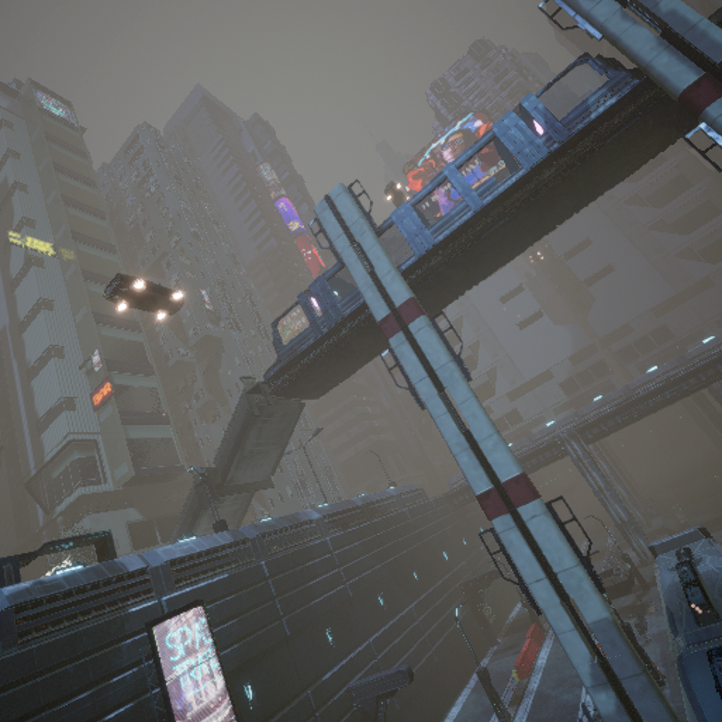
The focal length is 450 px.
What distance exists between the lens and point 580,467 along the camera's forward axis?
1617 inches

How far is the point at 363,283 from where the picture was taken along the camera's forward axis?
22.8m

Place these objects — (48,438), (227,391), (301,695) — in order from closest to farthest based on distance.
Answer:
(301,695) < (48,438) < (227,391)

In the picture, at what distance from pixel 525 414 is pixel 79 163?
79438 millimetres

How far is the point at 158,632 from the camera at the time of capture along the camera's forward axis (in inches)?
649

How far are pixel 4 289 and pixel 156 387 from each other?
72.3ft

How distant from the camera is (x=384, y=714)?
70.2ft

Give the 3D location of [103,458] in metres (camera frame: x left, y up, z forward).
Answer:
(23.97, -9.02, 39.93)

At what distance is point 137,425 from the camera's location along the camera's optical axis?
137ft

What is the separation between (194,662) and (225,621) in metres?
2.37

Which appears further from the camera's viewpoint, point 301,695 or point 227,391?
point 227,391

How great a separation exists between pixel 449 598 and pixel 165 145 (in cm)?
7993

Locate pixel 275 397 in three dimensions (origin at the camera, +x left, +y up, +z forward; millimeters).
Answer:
(5703, -2407, 29053)

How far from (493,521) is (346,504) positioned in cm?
1637

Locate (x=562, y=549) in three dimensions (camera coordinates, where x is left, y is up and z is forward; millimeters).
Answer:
(-7356, -6982, 17157)

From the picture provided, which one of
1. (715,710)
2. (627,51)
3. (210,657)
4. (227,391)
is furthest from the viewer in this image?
(227,391)

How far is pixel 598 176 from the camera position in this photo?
71.9ft

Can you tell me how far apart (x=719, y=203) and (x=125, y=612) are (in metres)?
93.9

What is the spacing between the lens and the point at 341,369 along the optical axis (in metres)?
27.8

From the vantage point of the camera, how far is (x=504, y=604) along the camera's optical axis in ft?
142

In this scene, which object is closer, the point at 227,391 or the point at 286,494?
the point at 286,494

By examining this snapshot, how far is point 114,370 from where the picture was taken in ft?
141

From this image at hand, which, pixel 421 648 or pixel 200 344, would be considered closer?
pixel 421 648
